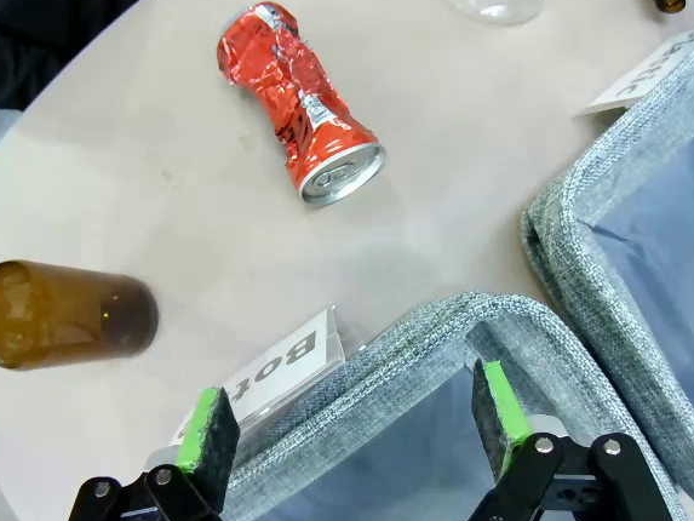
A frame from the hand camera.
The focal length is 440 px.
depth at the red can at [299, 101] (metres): 0.223
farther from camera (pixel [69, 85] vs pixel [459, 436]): pixel [69, 85]
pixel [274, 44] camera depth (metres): 0.229
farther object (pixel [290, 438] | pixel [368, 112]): pixel [368, 112]
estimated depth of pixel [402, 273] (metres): 0.248
